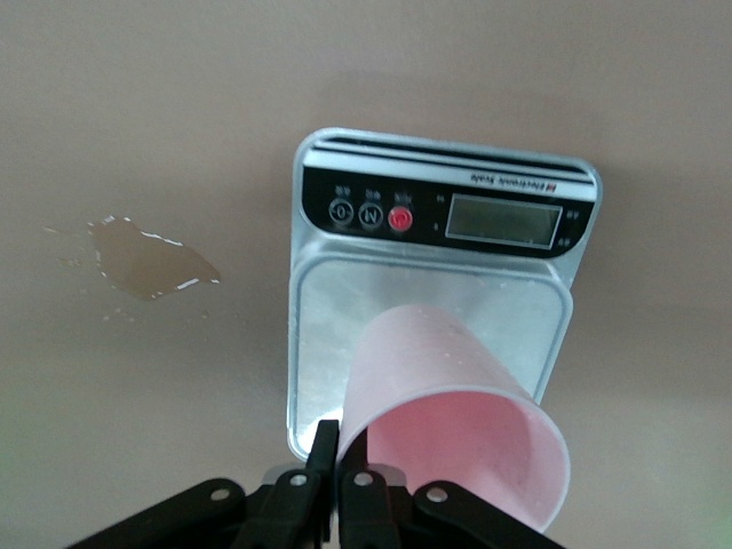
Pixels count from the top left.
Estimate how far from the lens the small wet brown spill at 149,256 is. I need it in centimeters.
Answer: Around 25.5 cm
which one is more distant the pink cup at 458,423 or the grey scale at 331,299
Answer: The grey scale
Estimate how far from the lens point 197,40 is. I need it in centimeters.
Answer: Around 20.3 cm
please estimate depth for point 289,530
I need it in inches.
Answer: Around 3.6 in
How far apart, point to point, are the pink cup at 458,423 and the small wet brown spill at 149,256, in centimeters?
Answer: Around 19.3 cm
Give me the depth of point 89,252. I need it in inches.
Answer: Around 10.0 in
